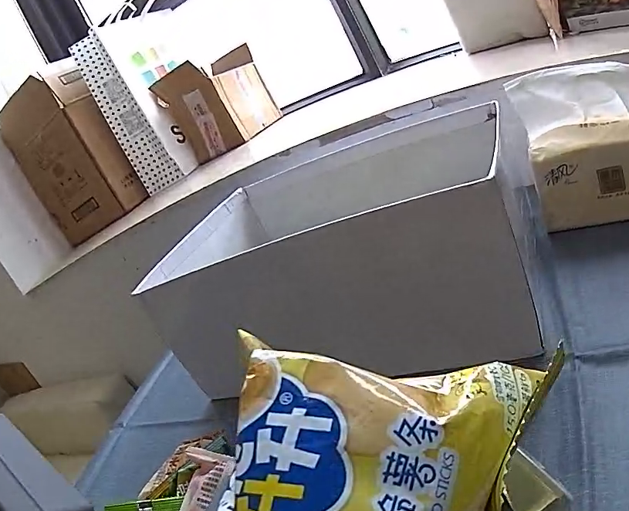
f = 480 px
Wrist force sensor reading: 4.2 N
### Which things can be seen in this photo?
There is a yellow snack bag, an open empty box, small snack packets, a tissue pack, cardboard boxes and a paper bag by a window.

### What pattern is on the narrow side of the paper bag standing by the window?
It is white with small black dots.

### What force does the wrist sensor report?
4.2 N

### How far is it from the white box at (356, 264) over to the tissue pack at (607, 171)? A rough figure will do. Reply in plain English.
The distance is about 235 mm.

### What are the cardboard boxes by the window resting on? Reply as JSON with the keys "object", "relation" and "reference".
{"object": "cardboard boxes", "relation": "on", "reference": "windowsill"}

